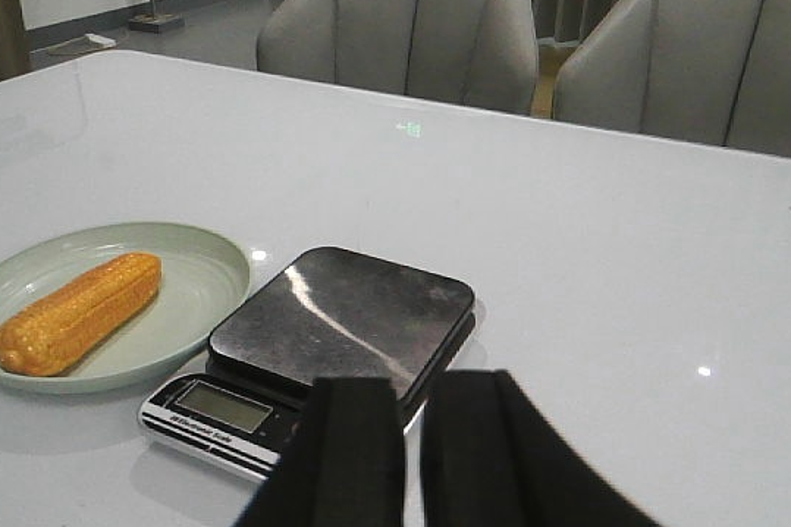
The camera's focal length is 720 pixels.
the corn at pixel [40, 342] - width: 43 millimetres
the corn at pixel [40, 342] depth (from camera): 438 millimetres
the corn at pixel [40, 342] long side: 127 millimetres
